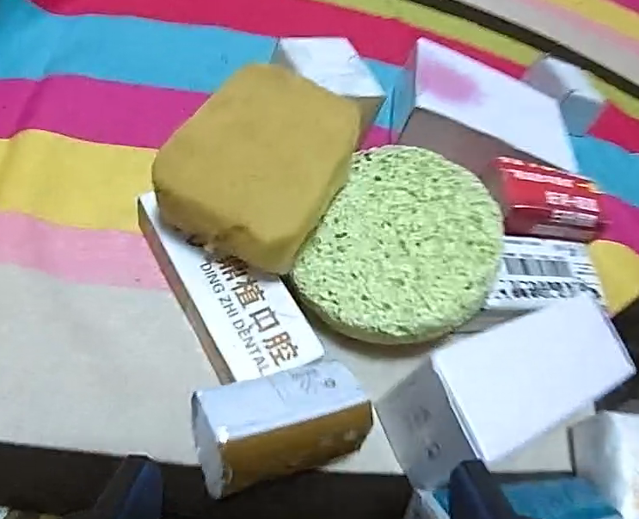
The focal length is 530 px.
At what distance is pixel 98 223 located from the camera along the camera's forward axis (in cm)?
18.0

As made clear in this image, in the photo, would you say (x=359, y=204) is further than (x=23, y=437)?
Yes

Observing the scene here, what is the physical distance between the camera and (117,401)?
14.7 cm

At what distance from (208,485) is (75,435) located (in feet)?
0.138

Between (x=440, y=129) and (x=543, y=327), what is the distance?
105mm

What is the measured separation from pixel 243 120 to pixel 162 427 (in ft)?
0.317

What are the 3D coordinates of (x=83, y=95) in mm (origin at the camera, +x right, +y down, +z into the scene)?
(-104, -77, 216)

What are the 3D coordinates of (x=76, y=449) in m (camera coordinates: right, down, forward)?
(-0.070, 0.053, 0.134)

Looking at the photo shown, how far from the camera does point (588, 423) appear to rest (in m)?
0.180

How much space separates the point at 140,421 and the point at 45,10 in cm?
23.3

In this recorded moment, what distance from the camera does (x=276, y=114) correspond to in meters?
0.166

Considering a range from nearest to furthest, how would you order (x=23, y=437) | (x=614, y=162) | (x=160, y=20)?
(x=23, y=437), (x=160, y=20), (x=614, y=162)

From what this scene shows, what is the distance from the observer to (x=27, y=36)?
0.230m

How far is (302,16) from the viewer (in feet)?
1.004

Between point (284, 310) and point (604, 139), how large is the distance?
303 millimetres

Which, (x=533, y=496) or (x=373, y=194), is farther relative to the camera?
(x=373, y=194)

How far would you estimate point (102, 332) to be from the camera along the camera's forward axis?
0.517ft

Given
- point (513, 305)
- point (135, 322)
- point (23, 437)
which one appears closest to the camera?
point (23, 437)

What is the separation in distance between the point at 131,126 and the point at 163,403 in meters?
0.122

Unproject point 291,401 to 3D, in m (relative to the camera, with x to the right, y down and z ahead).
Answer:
(-0.007, 0.037, 0.136)

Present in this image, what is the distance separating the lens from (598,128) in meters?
0.350

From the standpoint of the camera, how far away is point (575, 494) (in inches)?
5.93

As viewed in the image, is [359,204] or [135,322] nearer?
[135,322]
